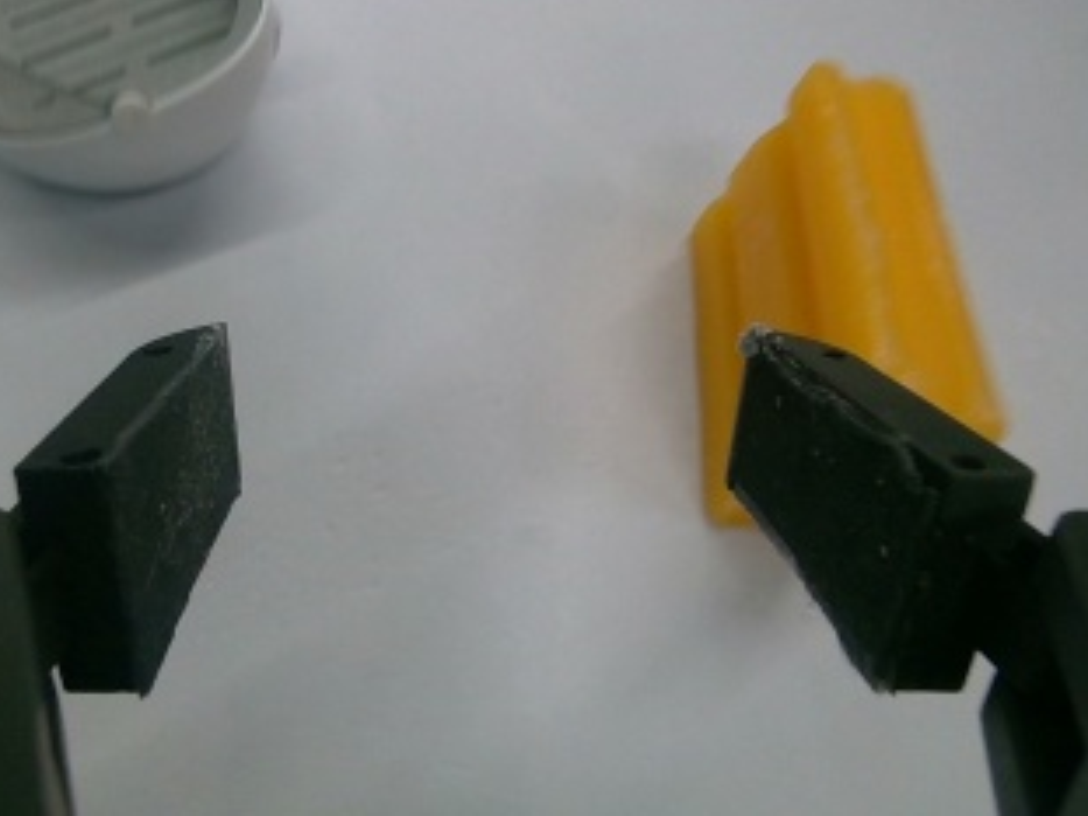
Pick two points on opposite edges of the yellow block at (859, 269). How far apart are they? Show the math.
Physical size ≈ 7.0 cm
Endpoints: (699, 317), (951, 243)
Size in pixels = √((951 − 699)² + (317 − 243)²) = 263 px
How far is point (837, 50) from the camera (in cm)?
32.4
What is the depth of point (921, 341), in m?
0.156
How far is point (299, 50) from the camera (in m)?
0.265
